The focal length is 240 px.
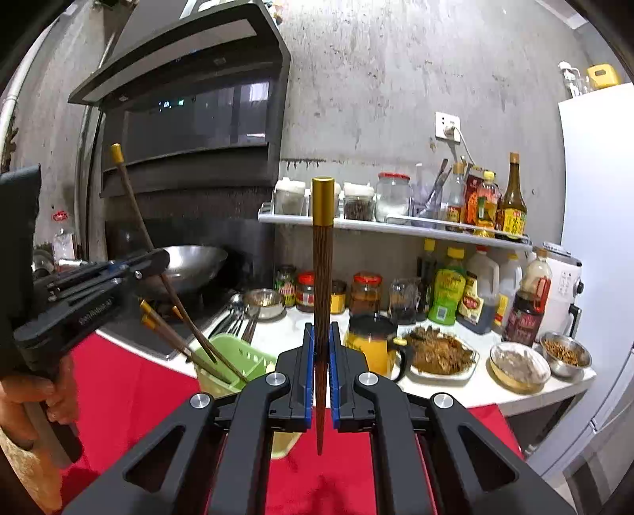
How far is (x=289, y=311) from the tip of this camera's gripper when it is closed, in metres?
0.612

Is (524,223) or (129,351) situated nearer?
(129,351)

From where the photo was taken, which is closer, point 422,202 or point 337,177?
point 422,202

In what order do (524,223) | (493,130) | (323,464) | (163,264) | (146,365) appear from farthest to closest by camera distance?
(493,130) > (524,223) > (146,365) > (323,464) > (163,264)

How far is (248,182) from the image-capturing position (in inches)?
27.14

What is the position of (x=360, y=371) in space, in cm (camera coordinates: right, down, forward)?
(1.5, 3.8, 8.6)

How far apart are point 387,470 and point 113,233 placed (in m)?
1.299

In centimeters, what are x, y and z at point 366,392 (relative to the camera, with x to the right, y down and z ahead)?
(1.5, 4.0, 7.3)

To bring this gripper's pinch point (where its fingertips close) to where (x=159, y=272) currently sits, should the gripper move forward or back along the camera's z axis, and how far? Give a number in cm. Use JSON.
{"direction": "forward", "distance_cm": 4.2}

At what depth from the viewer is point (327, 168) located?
68.0 centimetres

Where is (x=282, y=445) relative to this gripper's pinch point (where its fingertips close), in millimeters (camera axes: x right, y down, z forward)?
(-53, 206, 143)

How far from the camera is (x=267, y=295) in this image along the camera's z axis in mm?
708

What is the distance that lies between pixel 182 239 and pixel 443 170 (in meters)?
0.870

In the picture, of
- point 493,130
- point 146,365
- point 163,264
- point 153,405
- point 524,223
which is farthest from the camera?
point 493,130

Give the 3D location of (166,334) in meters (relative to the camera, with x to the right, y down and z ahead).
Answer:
(-0.159, 0.067, 0.211)

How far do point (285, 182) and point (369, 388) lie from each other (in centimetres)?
60.5

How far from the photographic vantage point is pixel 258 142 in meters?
0.629

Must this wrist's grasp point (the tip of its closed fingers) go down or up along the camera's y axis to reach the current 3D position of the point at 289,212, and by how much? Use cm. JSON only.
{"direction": "up", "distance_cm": 19.3}

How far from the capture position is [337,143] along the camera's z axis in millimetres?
654

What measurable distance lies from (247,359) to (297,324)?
13.21 inches

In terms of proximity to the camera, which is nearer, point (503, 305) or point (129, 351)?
point (129, 351)

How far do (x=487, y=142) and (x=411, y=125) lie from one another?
0.901 ft

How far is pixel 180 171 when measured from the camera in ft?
2.303

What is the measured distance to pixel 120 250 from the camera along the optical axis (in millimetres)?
864

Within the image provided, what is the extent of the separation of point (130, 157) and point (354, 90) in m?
0.880

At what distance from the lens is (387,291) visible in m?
0.754

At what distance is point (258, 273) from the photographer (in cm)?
79.5
